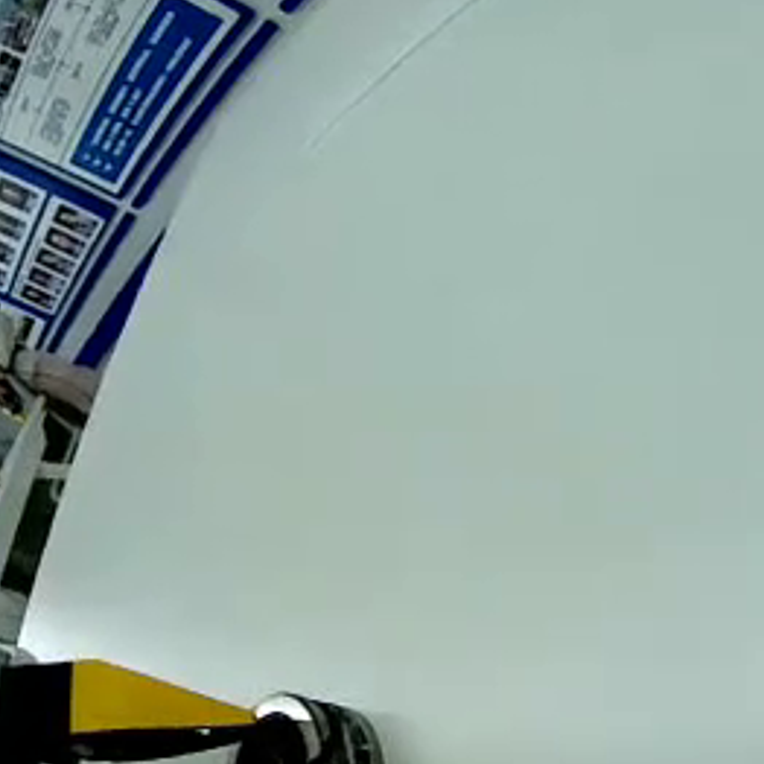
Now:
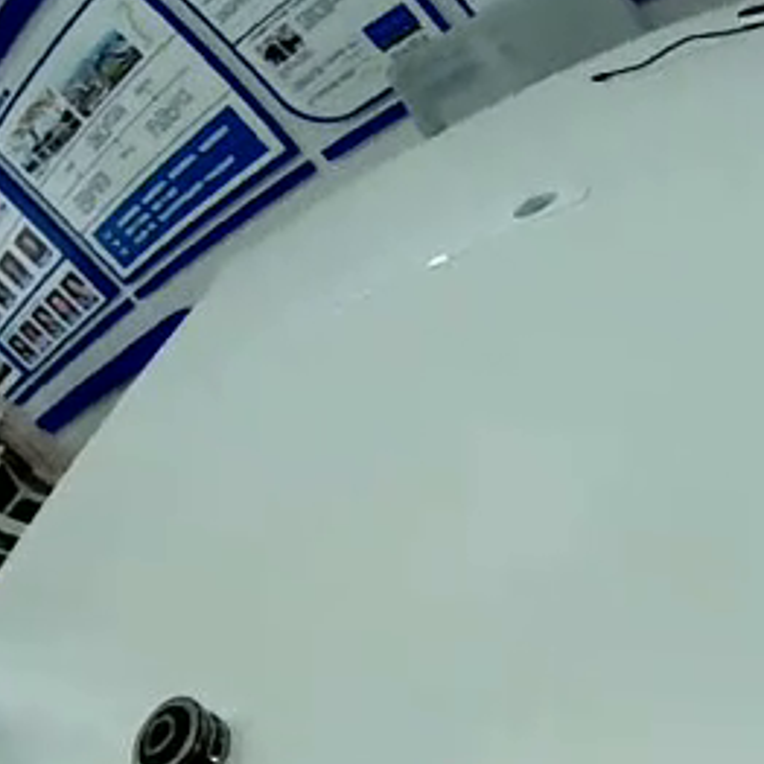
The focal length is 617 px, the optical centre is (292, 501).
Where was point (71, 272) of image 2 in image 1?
[61, 206]
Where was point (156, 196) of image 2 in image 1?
[122, 103]
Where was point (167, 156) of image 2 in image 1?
[119, 60]
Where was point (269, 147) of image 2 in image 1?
[223, 17]
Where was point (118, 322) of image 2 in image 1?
[124, 238]
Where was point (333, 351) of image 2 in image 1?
[366, 138]
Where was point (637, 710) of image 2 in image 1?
out of view
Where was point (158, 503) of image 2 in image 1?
[195, 392]
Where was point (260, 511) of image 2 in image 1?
[332, 355]
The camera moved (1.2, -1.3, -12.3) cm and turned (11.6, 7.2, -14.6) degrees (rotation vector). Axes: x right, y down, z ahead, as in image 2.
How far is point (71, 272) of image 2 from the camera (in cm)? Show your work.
Match in image 1: (61, 206)
Lens distortion: too large to triangulate
Depth ~ 282.9 cm
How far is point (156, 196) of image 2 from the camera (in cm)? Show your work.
Match in image 1: (122, 103)
Lens distortion: too large to triangulate
Depth ~ 238.3 cm
